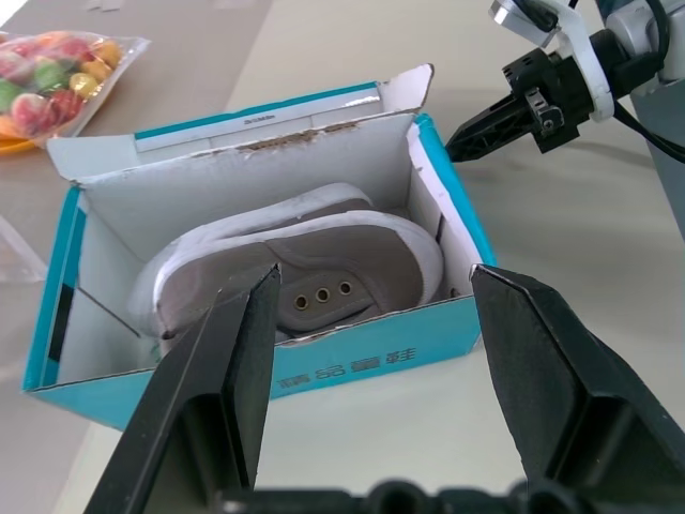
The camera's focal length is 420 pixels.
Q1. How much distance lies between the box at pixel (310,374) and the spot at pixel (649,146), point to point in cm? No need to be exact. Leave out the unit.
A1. 30

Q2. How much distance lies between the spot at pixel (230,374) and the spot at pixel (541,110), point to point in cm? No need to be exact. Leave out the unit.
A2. 26

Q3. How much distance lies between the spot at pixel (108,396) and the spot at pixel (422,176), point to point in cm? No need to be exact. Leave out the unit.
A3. 19

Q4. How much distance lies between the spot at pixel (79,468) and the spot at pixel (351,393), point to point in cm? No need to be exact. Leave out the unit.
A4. 16

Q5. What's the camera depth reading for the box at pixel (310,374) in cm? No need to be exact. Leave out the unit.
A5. 22

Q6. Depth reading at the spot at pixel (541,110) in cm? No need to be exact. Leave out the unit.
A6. 25

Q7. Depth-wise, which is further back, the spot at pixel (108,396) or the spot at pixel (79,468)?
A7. spot at pixel (79,468)

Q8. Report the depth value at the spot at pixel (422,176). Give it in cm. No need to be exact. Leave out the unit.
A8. 24

